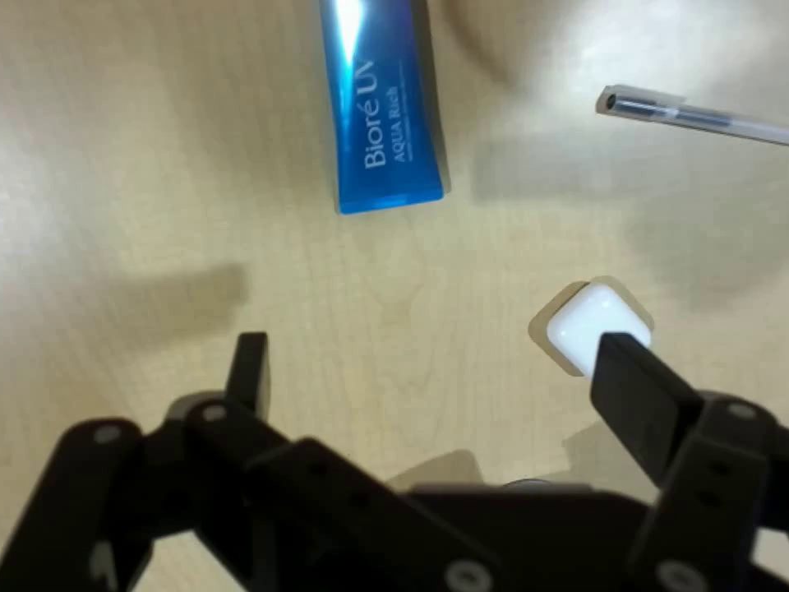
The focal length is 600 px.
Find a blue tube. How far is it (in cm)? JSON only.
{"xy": [386, 153], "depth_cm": 30.1}
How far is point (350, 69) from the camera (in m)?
0.282
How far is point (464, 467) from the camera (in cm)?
37.5
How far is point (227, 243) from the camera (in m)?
0.324
